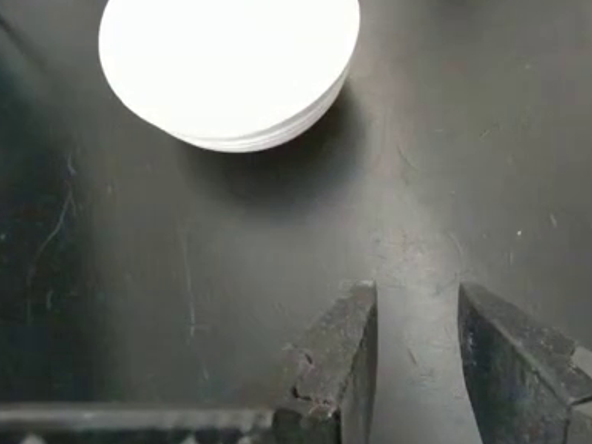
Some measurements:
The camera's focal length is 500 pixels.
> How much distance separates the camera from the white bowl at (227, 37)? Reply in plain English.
The range from the camera to the white bowl at (227, 37) is 31.2 cm.
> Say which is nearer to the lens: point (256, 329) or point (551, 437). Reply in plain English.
Of point (256, 329) and point (551, 437), the camera is closer to point (551, 437).
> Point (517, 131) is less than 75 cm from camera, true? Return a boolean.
True
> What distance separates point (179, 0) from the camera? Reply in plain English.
The photo places point (179, 0) at a depth of 32.0 cm.
